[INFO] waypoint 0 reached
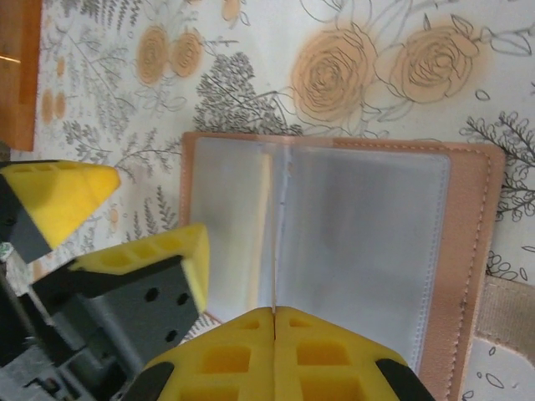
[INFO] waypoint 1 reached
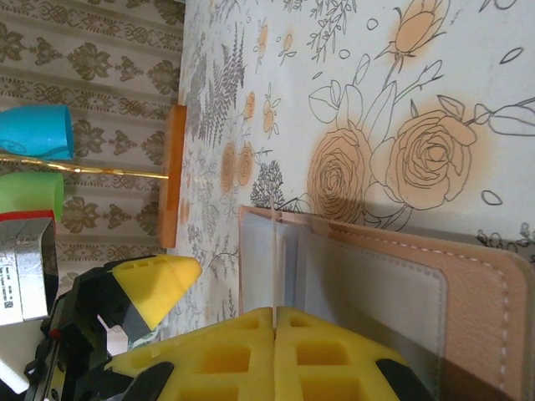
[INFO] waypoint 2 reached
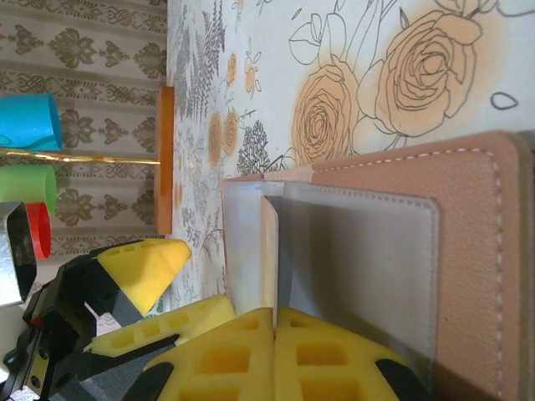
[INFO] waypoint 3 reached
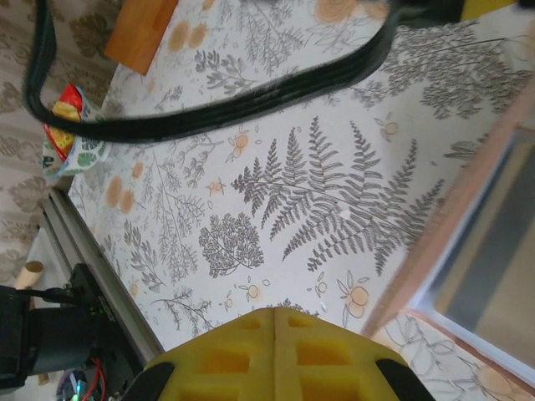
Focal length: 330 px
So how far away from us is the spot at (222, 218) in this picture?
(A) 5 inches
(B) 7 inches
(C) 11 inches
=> C
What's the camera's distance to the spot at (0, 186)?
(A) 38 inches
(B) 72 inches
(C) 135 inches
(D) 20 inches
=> D
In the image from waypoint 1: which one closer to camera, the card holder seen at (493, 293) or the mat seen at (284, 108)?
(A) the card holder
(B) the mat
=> A
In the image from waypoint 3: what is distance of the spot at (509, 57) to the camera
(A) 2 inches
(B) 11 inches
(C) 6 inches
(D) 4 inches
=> C
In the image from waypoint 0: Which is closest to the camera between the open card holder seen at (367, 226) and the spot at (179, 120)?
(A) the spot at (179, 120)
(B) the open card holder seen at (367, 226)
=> B
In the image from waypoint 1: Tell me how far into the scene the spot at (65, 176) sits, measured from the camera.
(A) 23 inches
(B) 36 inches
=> A
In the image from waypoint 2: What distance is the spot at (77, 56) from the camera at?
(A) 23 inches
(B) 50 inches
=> A
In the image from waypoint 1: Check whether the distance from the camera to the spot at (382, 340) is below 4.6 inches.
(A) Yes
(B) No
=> A
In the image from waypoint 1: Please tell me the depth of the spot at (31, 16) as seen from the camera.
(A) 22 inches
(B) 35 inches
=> A
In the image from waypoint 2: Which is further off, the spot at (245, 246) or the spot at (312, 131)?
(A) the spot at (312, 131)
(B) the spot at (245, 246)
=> B
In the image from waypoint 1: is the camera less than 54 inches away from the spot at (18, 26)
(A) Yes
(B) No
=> A
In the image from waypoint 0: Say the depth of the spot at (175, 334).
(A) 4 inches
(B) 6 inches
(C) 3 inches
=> B
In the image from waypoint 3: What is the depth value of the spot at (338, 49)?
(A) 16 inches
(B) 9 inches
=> B
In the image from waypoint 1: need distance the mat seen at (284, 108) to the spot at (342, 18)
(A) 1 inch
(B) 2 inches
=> B
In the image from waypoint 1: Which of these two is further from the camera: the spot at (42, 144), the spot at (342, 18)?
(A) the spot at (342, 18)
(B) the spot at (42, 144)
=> B
